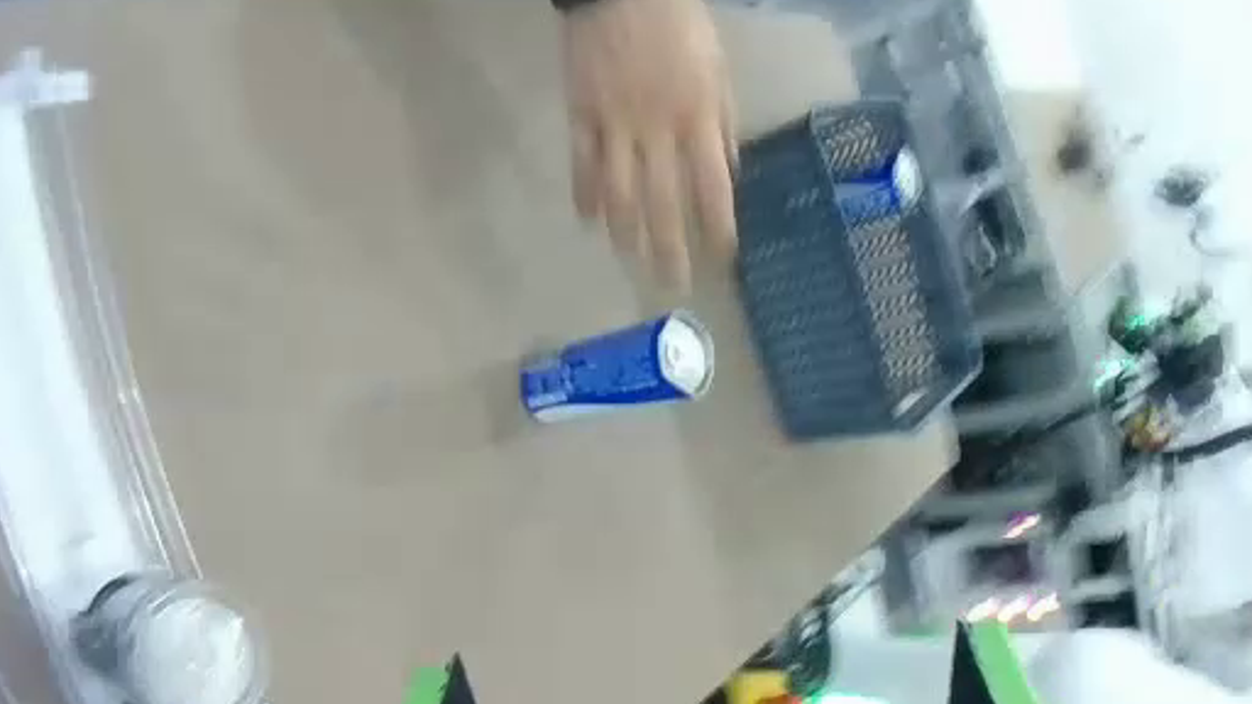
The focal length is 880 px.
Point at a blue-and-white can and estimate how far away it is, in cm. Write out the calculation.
Position in the image: (656, 360)
Edges: (611, 332), (622, 405)
Span in pixels = sqrt((622 - 611)**2 + (405 - 332)**2) = 74 px
Actual span ~ 4.7 cm
Depth = focal length * actual span / span in pixels = 880 * 4.7 / 74 = 55.9 cm
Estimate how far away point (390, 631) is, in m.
0.495
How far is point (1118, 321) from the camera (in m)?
2.889
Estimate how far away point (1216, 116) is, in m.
3.252
